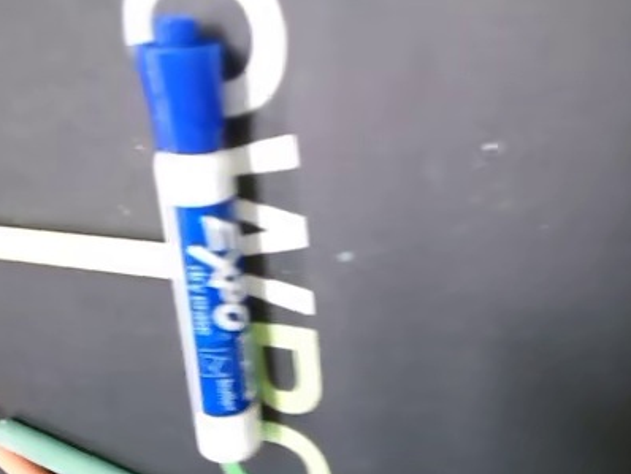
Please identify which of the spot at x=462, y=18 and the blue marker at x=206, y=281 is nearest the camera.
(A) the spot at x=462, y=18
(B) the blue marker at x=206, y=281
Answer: A
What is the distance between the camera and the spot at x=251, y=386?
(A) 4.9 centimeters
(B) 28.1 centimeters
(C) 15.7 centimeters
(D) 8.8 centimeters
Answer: C
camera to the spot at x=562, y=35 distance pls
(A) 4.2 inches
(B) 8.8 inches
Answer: A
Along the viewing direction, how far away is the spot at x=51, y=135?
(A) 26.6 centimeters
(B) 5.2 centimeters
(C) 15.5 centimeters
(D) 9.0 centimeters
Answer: C
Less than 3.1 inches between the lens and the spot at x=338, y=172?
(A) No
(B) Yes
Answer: A
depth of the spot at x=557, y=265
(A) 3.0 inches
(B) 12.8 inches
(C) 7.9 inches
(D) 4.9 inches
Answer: D
